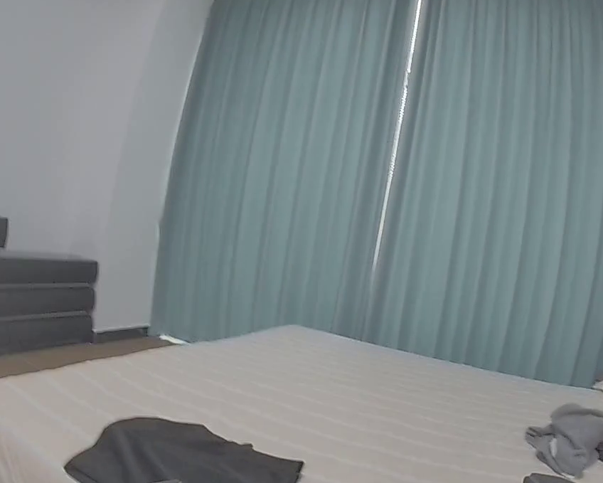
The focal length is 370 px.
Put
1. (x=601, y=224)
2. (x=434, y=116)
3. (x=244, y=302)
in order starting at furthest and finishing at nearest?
(x=244, y=302) → (x=434, y=116) → (x=601, y=224)

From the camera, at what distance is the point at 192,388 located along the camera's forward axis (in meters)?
0.816

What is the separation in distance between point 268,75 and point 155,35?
0.865 m

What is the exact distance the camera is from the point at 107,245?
7.774ft

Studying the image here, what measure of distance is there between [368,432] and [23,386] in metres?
0.740

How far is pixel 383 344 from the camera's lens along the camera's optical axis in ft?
6.505

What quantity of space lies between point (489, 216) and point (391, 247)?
0.565 m

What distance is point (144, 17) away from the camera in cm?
246.4

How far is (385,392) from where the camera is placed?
0.995m

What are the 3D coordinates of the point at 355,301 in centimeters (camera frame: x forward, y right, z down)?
(209.2, 30.9, 34.1)

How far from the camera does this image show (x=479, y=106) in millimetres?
1908

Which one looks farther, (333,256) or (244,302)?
(244,302)

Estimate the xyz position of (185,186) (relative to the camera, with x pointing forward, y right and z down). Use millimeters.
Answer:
(2712, -848, -416)

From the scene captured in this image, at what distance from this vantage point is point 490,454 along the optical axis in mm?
634

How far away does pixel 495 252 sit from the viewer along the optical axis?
179.4 centimetres

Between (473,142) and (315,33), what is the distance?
51.74 inches

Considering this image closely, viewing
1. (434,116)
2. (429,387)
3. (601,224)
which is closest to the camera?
(429,387)

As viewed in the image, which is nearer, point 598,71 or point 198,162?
point 598,71

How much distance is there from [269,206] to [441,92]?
125.5 cm

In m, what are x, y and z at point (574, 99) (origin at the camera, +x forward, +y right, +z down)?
(1.692, 1.471, -0.849)

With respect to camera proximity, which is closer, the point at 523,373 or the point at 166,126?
the point at 523,373

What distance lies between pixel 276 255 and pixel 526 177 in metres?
1.534

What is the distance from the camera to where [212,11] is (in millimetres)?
2835
